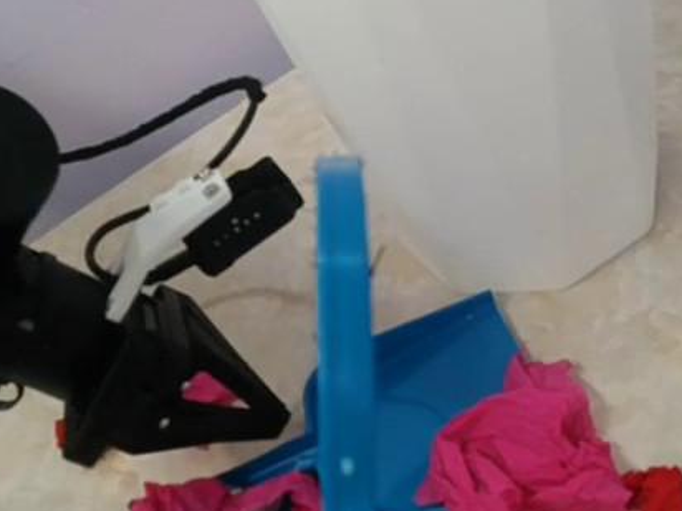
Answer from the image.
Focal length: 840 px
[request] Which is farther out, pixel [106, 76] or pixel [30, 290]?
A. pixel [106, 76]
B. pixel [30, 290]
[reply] A.
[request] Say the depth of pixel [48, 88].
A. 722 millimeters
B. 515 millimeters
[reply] A.
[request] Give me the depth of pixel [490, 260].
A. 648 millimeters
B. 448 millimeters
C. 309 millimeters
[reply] B.
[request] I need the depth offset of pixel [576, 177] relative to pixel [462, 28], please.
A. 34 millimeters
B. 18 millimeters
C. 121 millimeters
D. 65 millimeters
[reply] D.
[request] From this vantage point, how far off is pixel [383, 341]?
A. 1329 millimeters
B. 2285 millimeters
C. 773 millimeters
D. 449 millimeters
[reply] D.
